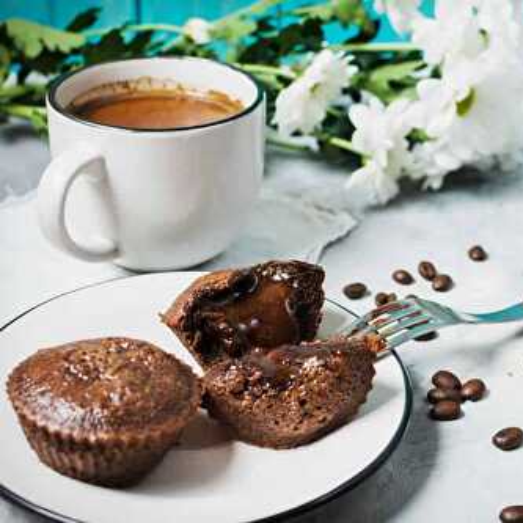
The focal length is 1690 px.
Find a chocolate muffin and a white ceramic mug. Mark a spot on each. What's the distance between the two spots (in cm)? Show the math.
Chocolate muffin: at (102, 407), depth ~ 55.5 cm
White ceramic mug: at (151, 171), depth ~ 67.5 cm
Offset across the image ~ 8.4 cm
Depth offset = 67.5 - 55.5 = 12.0 cm
Distance = sqrt(offset across the image**2 + depth offset**2) = sqrt(8.4**2 + 12.0**2) = 14.6 cm
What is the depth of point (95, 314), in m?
0.643
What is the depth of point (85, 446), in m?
0.549
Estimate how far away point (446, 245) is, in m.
0.761
